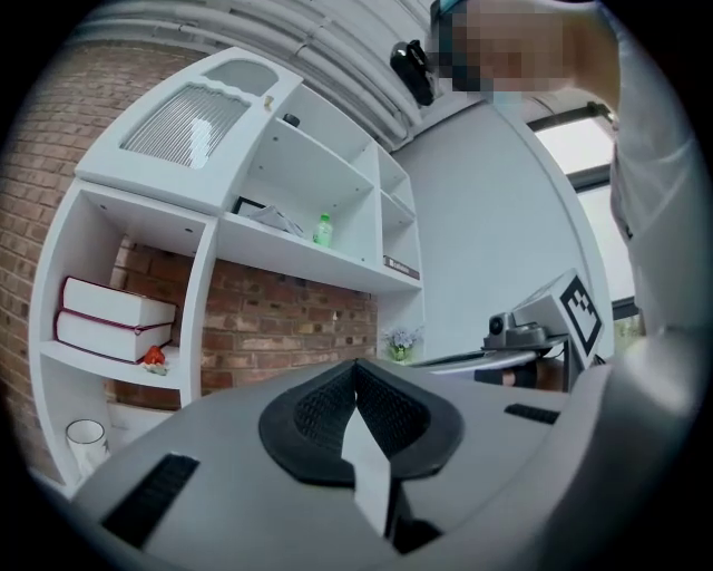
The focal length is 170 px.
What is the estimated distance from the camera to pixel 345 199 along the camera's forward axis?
62.8 centimetres

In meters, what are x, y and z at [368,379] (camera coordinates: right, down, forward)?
(0.009, 0.059, 0.088)

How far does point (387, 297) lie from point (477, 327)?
494mm

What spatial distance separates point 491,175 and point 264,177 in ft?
4.095

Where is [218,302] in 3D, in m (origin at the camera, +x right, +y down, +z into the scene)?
(-0.401, 0.075, 0.420)

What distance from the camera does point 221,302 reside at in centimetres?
42.5

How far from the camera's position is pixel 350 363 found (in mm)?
101

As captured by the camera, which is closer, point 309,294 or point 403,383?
point 403,383

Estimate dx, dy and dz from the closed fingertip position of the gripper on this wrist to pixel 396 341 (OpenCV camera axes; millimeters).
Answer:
(151, 184, 477)

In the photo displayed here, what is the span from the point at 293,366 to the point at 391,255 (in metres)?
0.638

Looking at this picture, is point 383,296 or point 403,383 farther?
point 383,296

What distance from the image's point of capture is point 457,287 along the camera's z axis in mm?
828

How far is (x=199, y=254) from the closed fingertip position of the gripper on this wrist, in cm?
25.7

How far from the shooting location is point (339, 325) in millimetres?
720

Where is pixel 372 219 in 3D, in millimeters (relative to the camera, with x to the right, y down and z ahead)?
(65, -197, 543)

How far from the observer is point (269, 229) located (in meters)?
0.279

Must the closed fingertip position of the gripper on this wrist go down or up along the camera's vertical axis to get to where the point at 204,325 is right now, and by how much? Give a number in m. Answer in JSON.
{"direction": "down", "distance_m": 0.083}

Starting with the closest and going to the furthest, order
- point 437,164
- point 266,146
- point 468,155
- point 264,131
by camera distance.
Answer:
point 264,131 → point 266,146 → point 468,155 → point 437,164

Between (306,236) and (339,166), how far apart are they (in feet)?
0.893

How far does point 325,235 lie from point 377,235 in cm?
16.6

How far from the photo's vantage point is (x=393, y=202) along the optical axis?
2.080 ft

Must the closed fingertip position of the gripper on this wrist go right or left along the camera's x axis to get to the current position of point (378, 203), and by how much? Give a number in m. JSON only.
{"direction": "right", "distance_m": 0.081}

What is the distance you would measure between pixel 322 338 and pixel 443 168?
1.366 m

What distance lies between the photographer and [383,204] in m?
0.646

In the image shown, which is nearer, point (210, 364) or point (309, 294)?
point (210, 364)

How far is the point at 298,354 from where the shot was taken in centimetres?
56.4

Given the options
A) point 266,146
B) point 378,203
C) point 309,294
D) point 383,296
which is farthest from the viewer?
point 383,296
